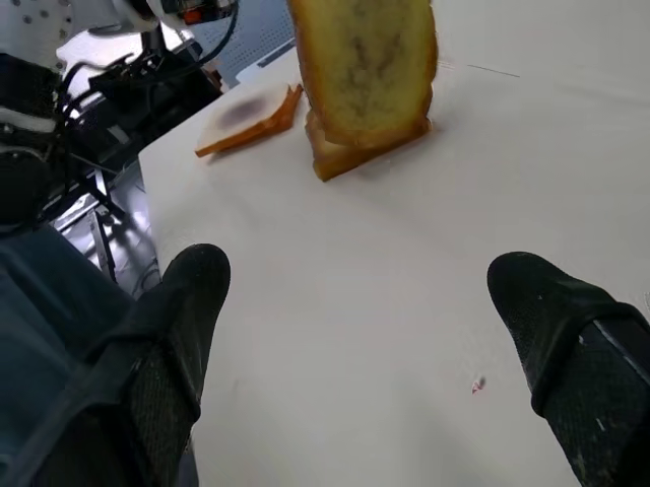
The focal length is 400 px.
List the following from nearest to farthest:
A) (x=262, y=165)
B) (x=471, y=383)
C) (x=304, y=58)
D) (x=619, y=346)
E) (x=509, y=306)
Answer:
(x=619, y=346) < (x=509, y=306) < (x=471, y=383) < (x=304, y=58) < (x=262, y=165)

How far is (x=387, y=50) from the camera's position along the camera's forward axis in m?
0.338

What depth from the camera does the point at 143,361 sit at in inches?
2.39

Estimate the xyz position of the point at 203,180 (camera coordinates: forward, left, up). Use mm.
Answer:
(538, 159, 86)

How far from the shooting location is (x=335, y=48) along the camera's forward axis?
0.331 metres

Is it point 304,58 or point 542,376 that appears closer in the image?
point 542,376

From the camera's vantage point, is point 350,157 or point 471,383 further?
point 350,157

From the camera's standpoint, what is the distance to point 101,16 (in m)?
0.349

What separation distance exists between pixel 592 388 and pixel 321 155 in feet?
1.166

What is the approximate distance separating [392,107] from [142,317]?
0.341 m

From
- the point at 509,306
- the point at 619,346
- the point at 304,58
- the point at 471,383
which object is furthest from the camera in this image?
the point at 304,58

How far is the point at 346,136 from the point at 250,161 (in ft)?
0.583

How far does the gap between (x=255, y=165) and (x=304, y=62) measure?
0.181m

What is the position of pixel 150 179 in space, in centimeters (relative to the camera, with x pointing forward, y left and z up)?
(63.4, 27.3, 10.4)

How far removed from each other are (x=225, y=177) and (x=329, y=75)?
0.735ft

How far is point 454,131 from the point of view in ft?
1.217

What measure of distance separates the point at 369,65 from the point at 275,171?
0.169 m

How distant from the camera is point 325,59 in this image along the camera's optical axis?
13.21 inches

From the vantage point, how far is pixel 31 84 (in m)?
0.348

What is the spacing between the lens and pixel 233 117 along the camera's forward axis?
0.575m

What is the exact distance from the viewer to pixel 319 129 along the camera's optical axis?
41.5 centimetres

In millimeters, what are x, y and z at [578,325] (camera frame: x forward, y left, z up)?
(68, -44, -14)

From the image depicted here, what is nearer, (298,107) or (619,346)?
(619,346)
